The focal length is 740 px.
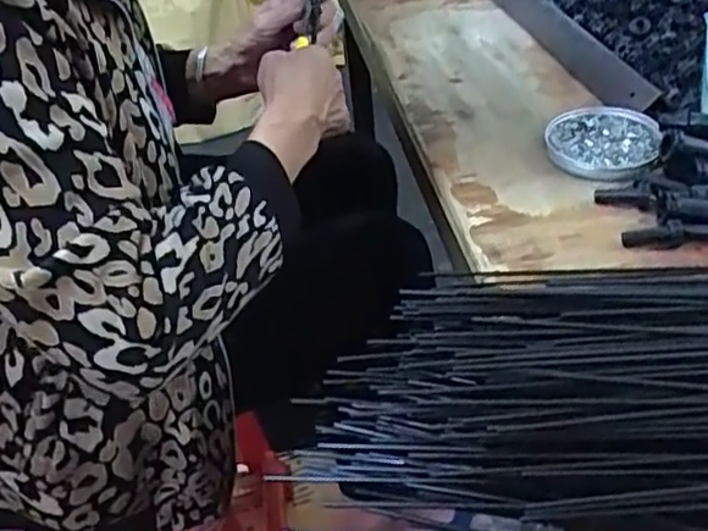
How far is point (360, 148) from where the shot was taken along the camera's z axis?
0.930 metres

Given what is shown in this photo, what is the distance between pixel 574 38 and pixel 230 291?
420mm

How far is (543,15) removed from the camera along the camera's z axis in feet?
2.446

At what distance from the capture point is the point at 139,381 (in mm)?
478

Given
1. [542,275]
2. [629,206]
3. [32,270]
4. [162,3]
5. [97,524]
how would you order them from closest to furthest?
[32,270], [542,275], [629,206], [97,524], [162,3]

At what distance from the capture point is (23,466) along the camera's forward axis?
0.592 m

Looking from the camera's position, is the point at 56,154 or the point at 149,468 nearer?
the point at 56,154

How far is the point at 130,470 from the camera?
0.637 metres

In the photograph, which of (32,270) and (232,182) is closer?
(32,270)

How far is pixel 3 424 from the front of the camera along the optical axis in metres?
0.580

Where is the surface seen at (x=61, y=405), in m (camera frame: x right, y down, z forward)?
(-0.225, 0.108, 0.574)

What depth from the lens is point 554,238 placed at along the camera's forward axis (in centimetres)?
51.0

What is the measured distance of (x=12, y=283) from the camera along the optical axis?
43.6 centimetres

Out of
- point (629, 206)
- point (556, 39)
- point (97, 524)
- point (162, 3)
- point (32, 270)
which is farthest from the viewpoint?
point (162, 3)

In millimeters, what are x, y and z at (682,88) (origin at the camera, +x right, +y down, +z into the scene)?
(273, -147, 612)

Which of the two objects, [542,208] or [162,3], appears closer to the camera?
[542,208]

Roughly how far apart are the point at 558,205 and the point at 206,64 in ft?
1.314

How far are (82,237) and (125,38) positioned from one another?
200mm

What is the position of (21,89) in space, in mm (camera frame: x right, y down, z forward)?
(-189, -100, 426)

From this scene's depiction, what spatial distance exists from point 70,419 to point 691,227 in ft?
1.568

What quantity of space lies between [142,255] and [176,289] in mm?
30

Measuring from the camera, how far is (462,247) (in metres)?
0.516

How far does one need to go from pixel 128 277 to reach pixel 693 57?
1.655 ft
